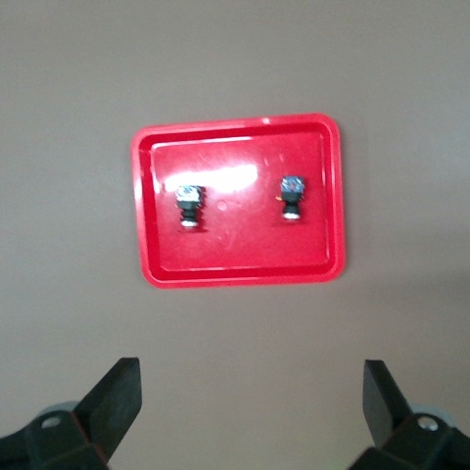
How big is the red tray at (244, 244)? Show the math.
Real size ≈ 33.2 cm
Opposite edges: (136, 206), (342, 196)
Size in pixels = √((342 - 136)² + (206 - 196)²) = 206 px
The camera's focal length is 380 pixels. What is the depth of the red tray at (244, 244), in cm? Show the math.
Depth = focal length × real size / size in pixels = 380 × 33.2 / 206 = 61.2 cm
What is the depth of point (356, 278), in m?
0.633
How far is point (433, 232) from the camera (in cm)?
61.7
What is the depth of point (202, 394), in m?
0.673
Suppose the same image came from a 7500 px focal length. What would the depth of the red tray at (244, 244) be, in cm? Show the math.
Depth = focal length × real size / size in pixels = 7500 × 33.2 / 206 = 1208.7 cm
